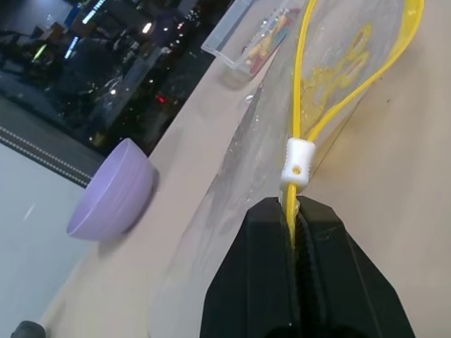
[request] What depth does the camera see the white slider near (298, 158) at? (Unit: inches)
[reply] approximately 3.6 inches
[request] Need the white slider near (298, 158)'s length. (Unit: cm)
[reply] approximately 1.1 centimetres
